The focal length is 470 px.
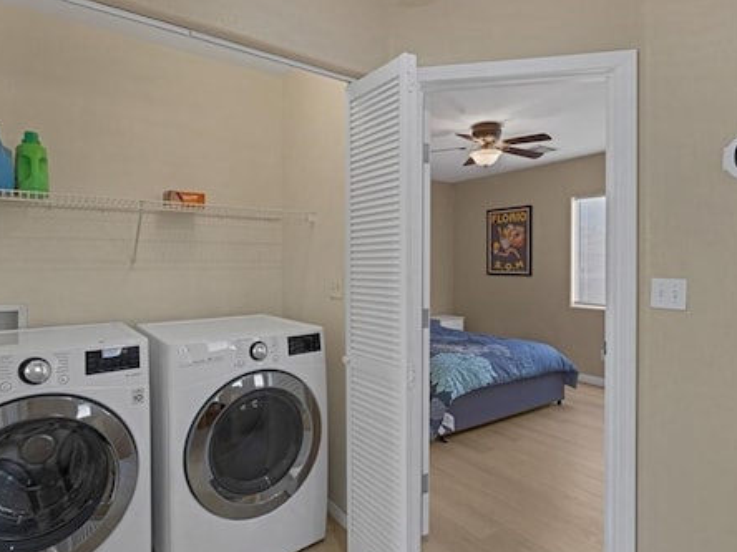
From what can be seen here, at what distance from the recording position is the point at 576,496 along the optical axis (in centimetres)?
274

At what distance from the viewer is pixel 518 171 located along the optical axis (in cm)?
581

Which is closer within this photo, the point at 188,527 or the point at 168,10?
the point at 168,10

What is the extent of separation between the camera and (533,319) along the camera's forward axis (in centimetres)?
575

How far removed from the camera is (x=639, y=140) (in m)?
1.88

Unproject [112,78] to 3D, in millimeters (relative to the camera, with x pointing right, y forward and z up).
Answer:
(-1244, 2214, 957)

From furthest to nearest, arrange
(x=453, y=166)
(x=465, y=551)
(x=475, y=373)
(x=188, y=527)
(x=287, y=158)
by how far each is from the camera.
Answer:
(x=453, y=166), (x=475, y=373), (x=287, y=158), (x=465, y=551), (x=188, y=527)

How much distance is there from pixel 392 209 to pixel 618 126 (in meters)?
0.98

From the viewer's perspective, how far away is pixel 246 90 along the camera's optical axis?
2.63 metres

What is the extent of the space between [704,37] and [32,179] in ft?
8.60

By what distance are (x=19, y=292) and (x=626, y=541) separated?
272cm

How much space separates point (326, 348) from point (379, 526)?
84cm

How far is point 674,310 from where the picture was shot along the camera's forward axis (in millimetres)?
1836

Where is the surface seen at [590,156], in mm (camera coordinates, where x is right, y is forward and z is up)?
(2326, 5081, 1269)

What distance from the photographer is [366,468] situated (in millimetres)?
1941

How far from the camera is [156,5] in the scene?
1476 mm

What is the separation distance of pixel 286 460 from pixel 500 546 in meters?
1.07

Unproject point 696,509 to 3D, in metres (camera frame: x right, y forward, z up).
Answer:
(1.18, 1.81, -0.85)

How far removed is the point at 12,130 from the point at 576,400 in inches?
185

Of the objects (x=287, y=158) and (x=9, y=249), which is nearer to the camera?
(x=9, y=249)

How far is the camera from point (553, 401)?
4.35 metres

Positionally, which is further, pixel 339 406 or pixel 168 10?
pixel 339 406

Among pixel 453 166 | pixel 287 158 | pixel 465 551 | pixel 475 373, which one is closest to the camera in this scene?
pixel 465 551
